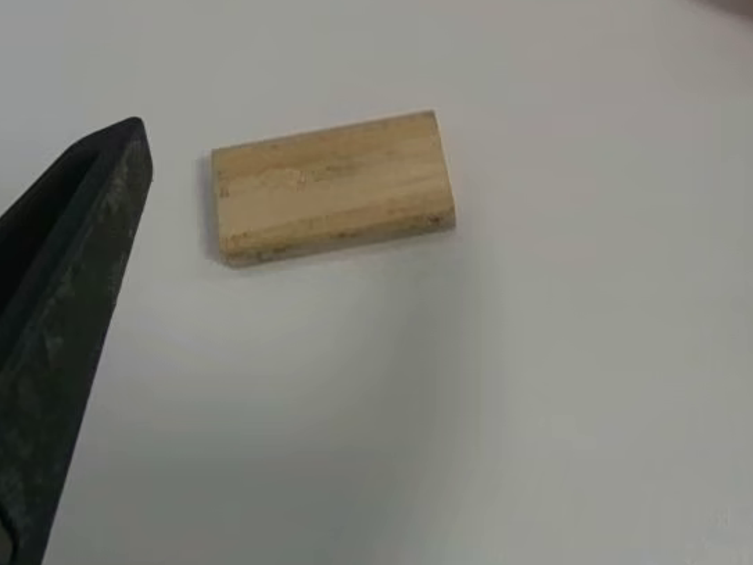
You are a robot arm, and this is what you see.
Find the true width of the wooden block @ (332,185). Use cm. 3.1 centimeters.
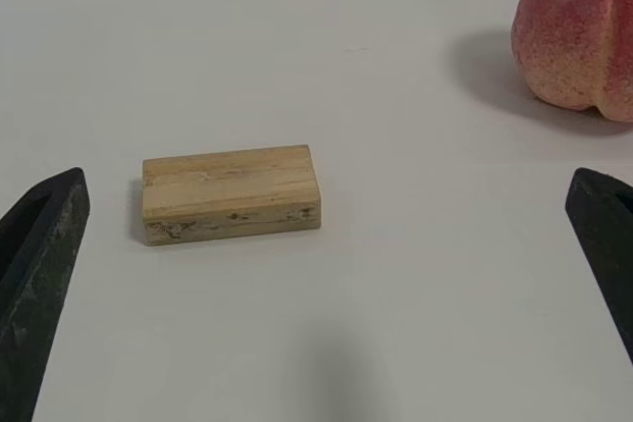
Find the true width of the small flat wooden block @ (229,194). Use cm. 3.1 centimeters.
